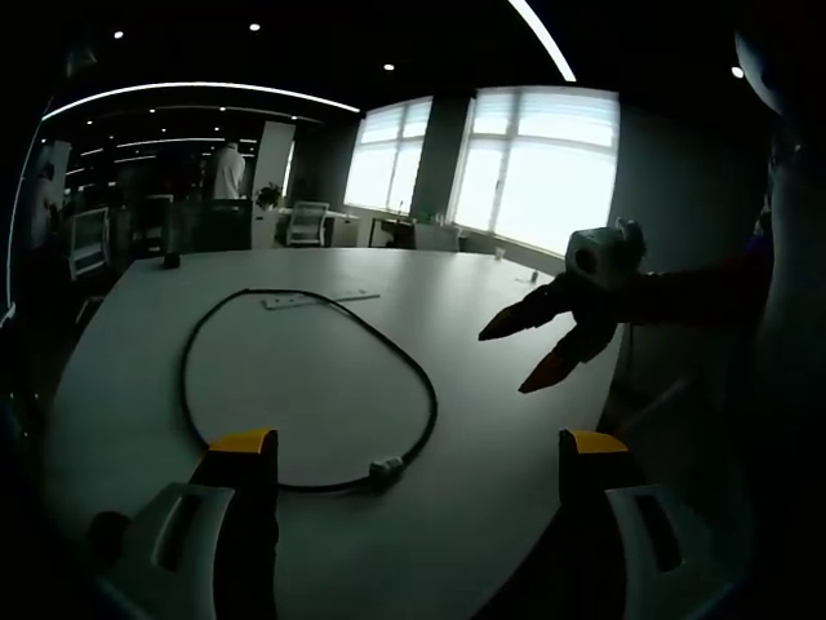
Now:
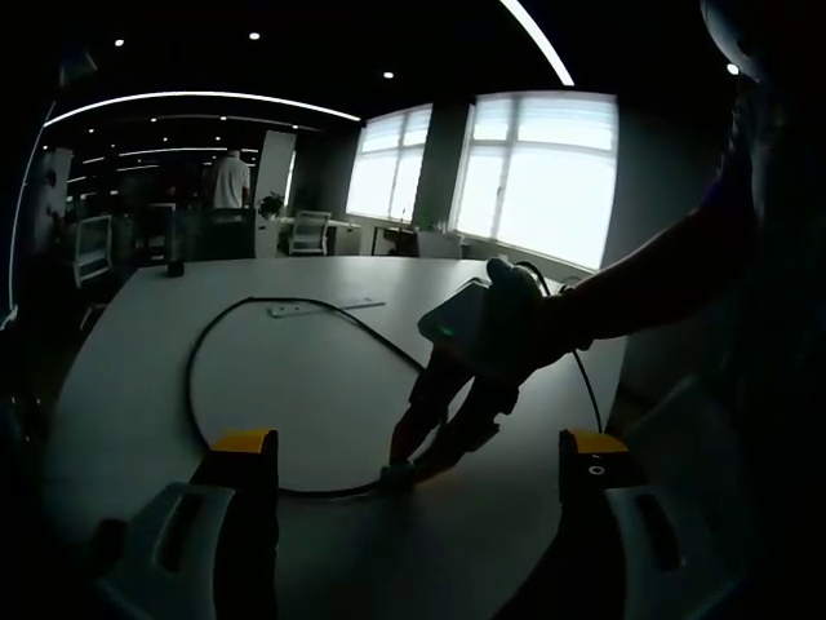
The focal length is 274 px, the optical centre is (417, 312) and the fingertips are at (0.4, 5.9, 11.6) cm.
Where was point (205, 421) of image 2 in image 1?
[200, 415]
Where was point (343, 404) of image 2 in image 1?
[337, 398]
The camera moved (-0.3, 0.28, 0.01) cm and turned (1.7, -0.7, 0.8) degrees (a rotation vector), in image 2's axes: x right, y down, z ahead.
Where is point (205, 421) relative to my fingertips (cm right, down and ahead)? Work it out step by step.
In image 1: (200, 415)
Lens distortion: too large to triangulate
Estimated depth ≈ 22.0 cm
Right of the camera ≈ -23.7 cm
Down from the camera ≈ 12.2 cm
From the fingertips = (right, down, depth) - fingertips = (-23.7, 12.2, 22.0) - (0.4, 5.9, 11.6) = (-24.1, 6.3, 10.4) cm
Between the fingers? no
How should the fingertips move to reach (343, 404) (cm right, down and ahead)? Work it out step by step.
In image 1: (337, 398)
Lens distortion: small
Without the rotation = (337, 398) rotated by (-1.7, 0.7, -0.8) degrees = (341, 408)
Shift in y = 408 - 404 = 4 px, too small to triangulate
Estimated depth ≈ 31.7 cm
Right of the camera ≈ -9.1 cm
Down from the camera ≈ 11.4 cm
From the fingertips = (right, down, depth) - fingertips = (-9.1, 11.4, 31.7) - (0.4, 5.9, 11.6) = (-9.5, 5.5, 20.1) cm
Between the fingers? no
